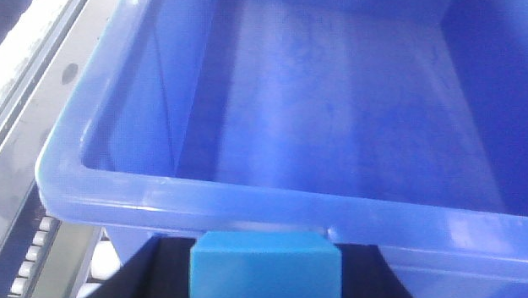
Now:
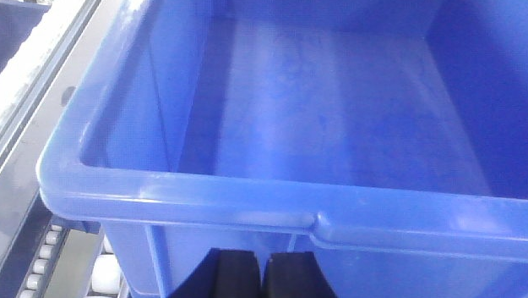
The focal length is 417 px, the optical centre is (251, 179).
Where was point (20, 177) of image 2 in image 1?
[19, 158]
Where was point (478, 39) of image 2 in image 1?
[495, 29]
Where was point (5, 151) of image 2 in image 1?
[4, 128]
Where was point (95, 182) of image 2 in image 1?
[96, 186]
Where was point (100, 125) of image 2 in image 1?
[102, 122]
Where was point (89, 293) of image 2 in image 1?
[88, 279]
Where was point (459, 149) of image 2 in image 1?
[468, 144]
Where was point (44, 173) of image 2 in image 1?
[43, 174]
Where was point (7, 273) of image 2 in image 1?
[5, 257]
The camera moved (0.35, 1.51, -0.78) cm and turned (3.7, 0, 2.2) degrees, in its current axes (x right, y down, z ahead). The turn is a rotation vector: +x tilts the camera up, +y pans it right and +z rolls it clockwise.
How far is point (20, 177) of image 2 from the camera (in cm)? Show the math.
Same point in image 1: (19, 158)
Lens distortion: small
Without the rotation = (19, 158) rotated by (-3.7, 0, -2.2) degrees = (19, 194)
Disparity in y = 194 − 177 = 17 px
Pixels from centre = 194 − 179 = 15 px
Depth = (focal length × move down − pixels from centre × move ahead) ÷ disparity = (417 × 1.51 − 15 × (-0.78)) ÷ 17 = (629.67 − (-11.7)) ÷ 17 = 641.37 ÷ 17 = 37.7 cm
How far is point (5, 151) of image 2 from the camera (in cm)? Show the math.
Same point in image 1: (4, 128)
Lens distortion: small
Without the rotation = (4, 128) rotated by (-3.7, 0, -2.2) degrees = (4, 165)
Disparity in y = 165 − 151 = 14 px
Pixels from centre = 165 − 179 = -14 px
Depth = (focal length × move down − pixels from centre × move ahead) ÷ disparity = (417 × 1.51 − (-14) × (-0.78)) ÷ 14 = (629.67 − 10.92) ÷ 14 = 618.75 ÷ 14 = 44.2 cm
